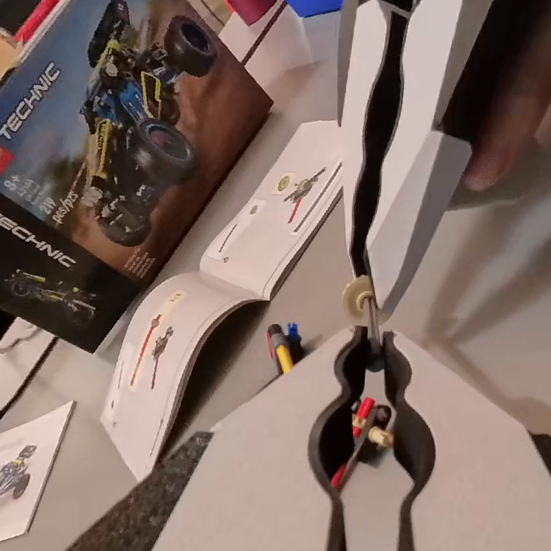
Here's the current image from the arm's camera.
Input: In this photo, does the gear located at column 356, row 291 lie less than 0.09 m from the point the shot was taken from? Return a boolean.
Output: false
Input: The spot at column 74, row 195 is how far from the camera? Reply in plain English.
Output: The estimated depth of the spot at column 74, row 195 from the camera is 0.426 m.
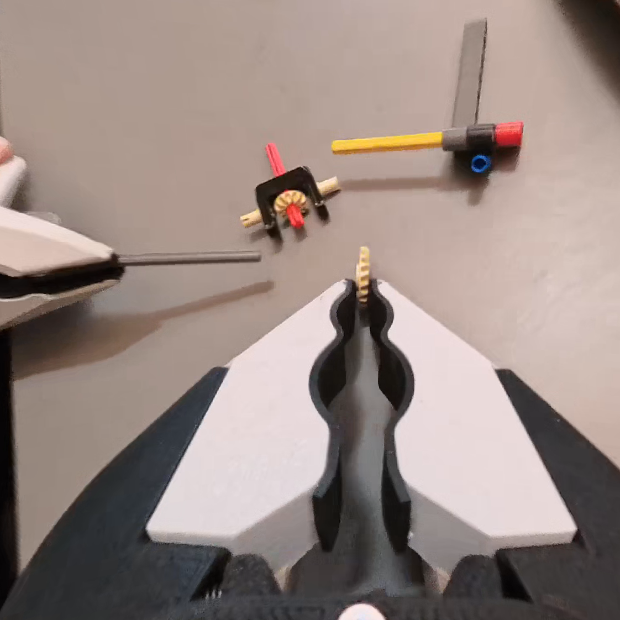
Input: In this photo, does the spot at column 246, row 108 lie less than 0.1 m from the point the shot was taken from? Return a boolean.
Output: false
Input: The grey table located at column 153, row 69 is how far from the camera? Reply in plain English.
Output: The estimated depth of the grey table located at column 153, row 69 from the camera is 0.250 m.
